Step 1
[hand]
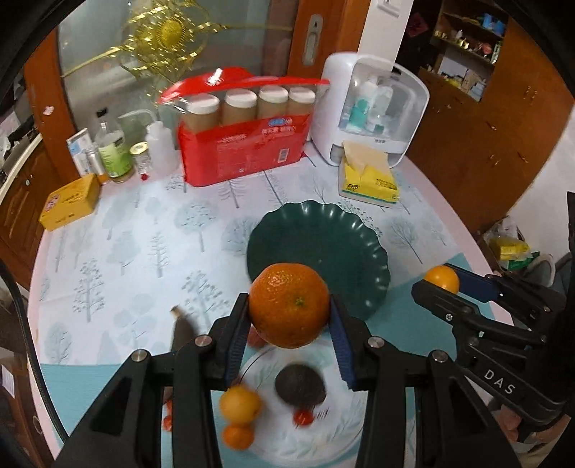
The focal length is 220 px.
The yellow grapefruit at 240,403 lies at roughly 20 centimeters from the camera.
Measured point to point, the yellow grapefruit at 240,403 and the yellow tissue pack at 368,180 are 45 centimeters apart.
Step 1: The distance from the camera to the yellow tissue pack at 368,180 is 43 centimeters.
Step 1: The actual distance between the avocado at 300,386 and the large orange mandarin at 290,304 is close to 17 centimeters.
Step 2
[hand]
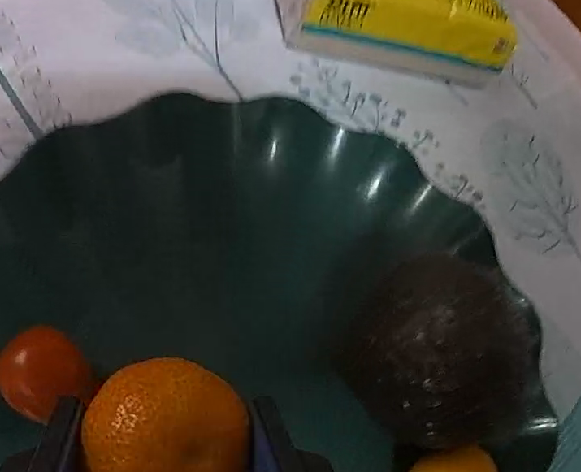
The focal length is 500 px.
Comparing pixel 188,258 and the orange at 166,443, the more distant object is pixel 188,258.
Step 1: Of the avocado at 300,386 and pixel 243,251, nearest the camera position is the avocado at 300,386.
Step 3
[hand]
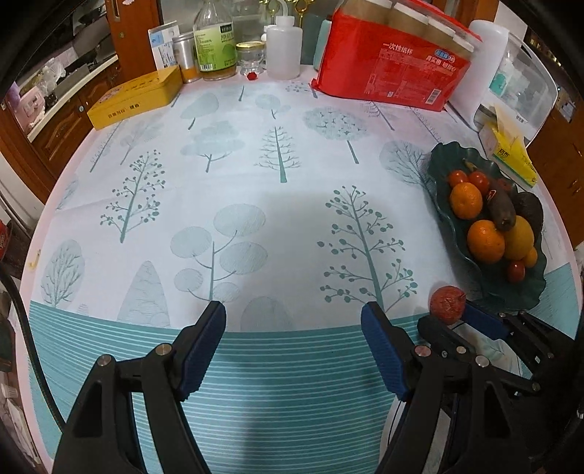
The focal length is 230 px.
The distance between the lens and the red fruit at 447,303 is 14 centimeters.
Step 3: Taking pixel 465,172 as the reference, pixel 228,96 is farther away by 6 centimeters.
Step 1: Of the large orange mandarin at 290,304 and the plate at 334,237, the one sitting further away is the plate.
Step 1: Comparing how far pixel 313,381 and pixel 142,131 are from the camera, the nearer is pixel 313,381.
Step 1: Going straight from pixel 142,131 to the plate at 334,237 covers 49 centimeters.
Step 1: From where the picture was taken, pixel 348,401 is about 25 centimeters away.
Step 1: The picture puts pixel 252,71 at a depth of 45 centimeters.
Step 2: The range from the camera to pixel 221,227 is 18 centimeters.
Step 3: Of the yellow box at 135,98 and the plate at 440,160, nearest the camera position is the plate.
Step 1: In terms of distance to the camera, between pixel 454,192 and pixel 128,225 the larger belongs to pixel 454,192.
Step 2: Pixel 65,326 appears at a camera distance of 15 centimeters.
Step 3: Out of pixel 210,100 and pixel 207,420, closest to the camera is pixel 207,420.
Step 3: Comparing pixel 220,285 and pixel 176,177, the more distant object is pixel 176,177.
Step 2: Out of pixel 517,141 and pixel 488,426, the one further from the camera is pixel 517,141.
